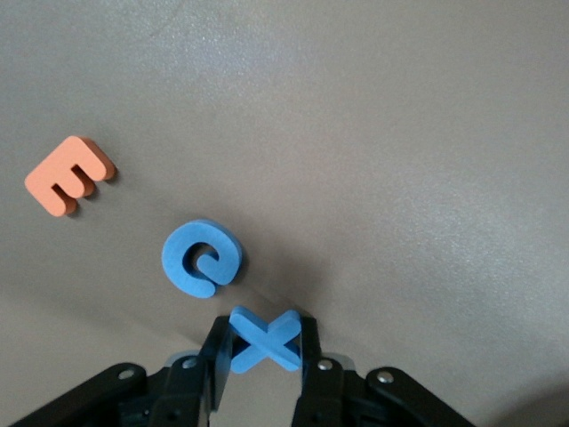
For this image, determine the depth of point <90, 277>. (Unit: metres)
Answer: 0.154 m, roughly.
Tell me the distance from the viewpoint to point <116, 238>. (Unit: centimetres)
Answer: Maybe 15.0 cm.
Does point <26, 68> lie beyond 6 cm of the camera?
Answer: Yep
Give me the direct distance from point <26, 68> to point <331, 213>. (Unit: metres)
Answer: Close to 0.136 m.
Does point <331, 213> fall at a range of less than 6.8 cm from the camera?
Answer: Nope
